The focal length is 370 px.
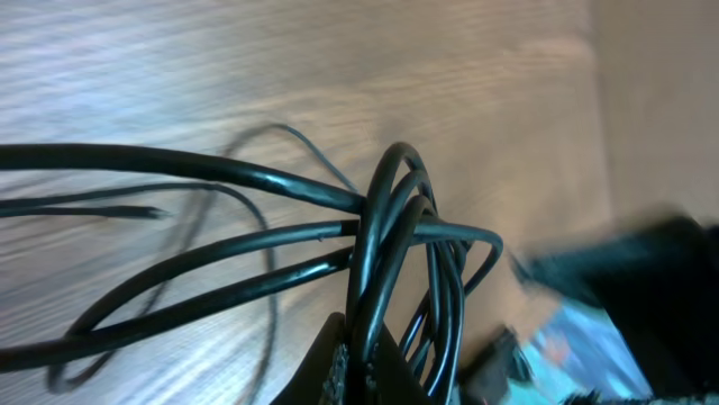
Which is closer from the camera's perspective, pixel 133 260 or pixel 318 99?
pixel 133 260

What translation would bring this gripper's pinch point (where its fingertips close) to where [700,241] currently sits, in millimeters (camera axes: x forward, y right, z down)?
(70, 156, -16)

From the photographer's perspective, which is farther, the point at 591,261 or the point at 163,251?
the point at 163,251

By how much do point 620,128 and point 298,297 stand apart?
2.186 ft

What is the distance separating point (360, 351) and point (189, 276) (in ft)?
0.78

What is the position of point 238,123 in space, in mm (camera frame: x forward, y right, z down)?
(289, -97, -63)

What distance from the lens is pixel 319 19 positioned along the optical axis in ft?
1.07

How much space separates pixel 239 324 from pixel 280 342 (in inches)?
1.66

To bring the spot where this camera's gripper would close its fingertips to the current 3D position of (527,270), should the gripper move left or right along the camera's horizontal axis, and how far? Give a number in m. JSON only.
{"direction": "right", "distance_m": 0.080}

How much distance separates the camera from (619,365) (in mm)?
846

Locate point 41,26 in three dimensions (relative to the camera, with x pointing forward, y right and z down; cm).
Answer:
(21.7, -19.2, -10.6)

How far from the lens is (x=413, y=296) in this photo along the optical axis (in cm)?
40.7

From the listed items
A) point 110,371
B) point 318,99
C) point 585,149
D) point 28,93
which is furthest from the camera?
point 585,149

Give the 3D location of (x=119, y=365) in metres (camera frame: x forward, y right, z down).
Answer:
(0.247, -0.165, 0.111)

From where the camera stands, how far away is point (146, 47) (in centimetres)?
25.0

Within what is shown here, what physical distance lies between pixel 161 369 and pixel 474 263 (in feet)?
1.17

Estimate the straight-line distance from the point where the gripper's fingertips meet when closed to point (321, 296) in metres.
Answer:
0.25

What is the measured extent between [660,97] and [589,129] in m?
0.11

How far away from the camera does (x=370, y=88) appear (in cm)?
36.3

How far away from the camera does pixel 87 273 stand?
234mm

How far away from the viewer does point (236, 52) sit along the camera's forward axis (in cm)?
28.5

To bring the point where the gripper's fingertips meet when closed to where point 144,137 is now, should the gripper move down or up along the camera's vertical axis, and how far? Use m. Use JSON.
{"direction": "up", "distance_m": 0.079}

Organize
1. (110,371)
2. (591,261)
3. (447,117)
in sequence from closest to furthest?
(591,261) < (110,371) < (447,117)

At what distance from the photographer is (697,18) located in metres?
0.55

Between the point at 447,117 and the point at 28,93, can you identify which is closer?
the point at 28,93

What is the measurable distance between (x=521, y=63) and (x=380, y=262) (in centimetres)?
53.6

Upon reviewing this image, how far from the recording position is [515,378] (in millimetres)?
494
